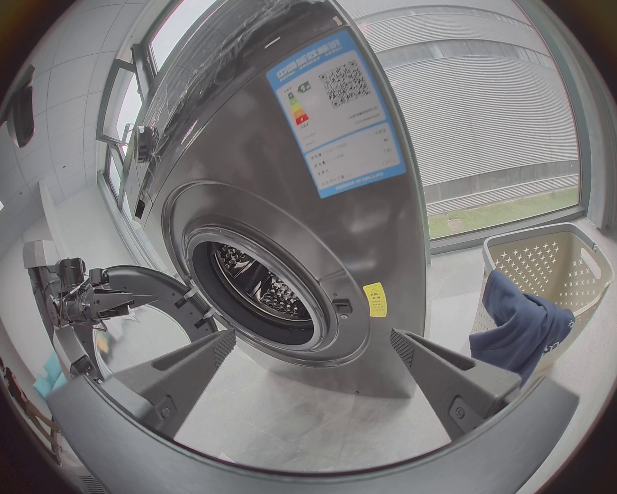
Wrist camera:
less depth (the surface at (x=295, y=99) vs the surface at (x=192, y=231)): The surface at (x=295, y=99)
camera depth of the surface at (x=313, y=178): 5 inches
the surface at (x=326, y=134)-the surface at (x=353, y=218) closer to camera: The surface at (x=326, y=134)
